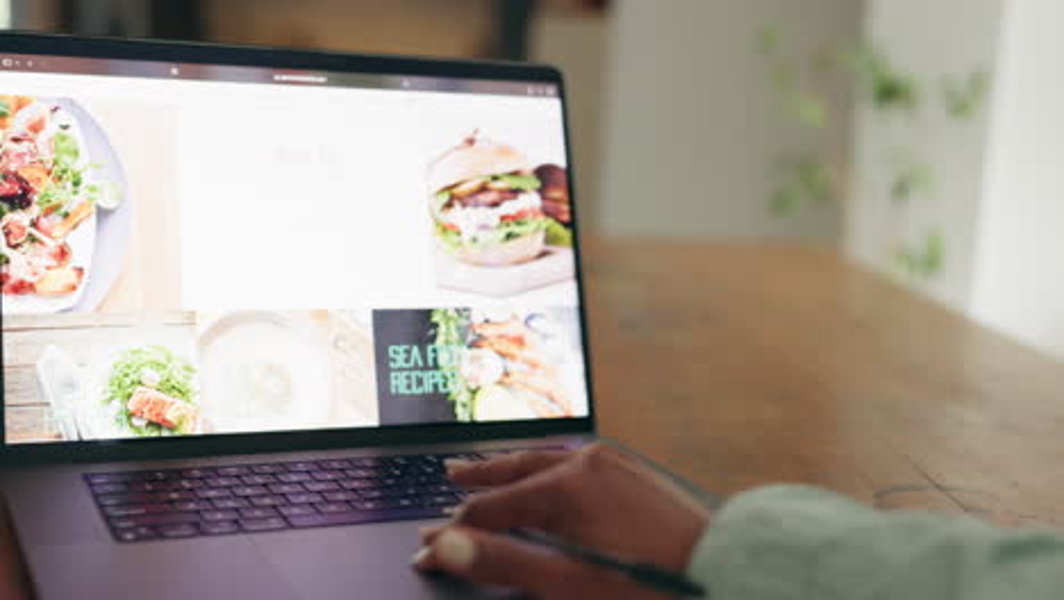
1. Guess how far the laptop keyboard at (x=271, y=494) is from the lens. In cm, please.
105.9 centimetres from the camera.
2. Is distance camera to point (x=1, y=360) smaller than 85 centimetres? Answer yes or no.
No.
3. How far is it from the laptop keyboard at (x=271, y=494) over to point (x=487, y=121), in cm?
roughly 29.3 centimetres
